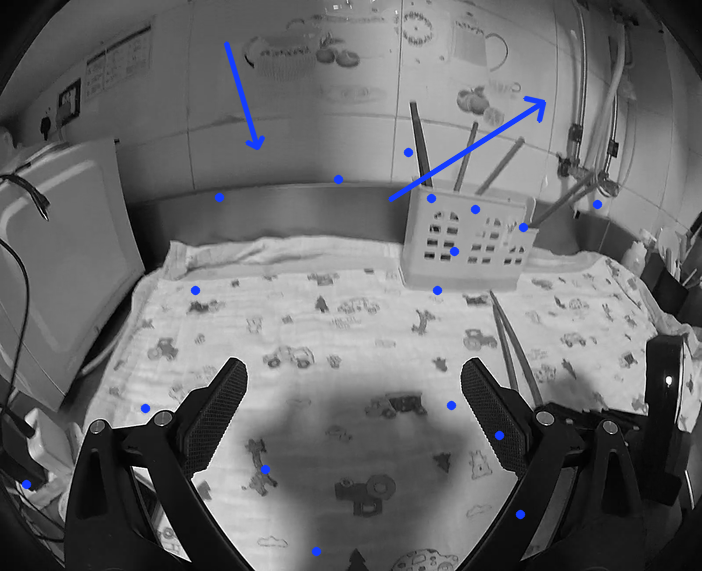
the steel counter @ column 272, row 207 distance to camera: 39 cm.
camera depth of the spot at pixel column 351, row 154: 39 cm.
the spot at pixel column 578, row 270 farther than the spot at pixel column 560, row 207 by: 17 cm.
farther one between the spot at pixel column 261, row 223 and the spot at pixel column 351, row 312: The spot at pixel column 261, row 223.
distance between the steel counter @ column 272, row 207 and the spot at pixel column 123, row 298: 28 cm.
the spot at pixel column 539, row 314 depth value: 33 cm.
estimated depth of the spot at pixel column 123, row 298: 30 cm.
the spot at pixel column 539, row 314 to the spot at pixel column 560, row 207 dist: 16 cm.
